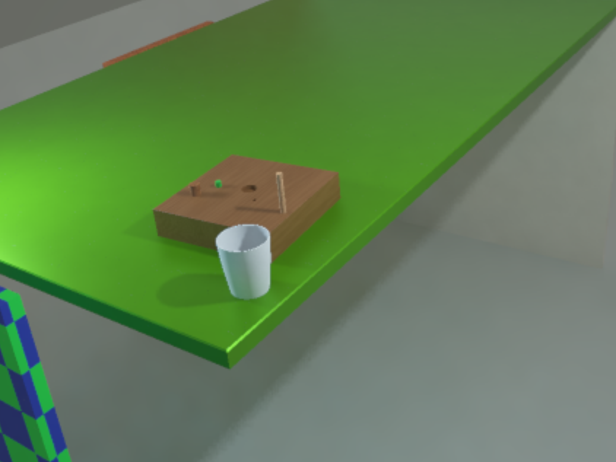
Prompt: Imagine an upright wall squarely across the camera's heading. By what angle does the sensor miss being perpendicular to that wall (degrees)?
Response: 60 deg

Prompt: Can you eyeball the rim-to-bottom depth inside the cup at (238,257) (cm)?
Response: 7 centimeters

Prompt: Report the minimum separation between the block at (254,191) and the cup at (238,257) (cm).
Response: 3 centimeters

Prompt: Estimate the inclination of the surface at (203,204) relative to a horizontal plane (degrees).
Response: 0 deg

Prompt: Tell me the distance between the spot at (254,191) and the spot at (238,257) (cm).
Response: 23 centimeters

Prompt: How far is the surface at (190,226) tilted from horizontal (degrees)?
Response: 89 deg

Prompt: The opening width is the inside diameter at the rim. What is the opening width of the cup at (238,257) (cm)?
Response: 7 centimeters

